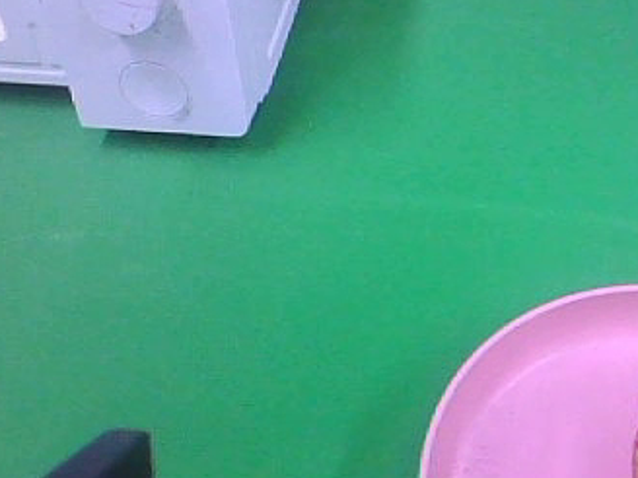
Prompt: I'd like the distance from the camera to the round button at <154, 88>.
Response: About 514 millimeters

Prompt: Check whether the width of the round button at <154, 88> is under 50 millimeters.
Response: Yes

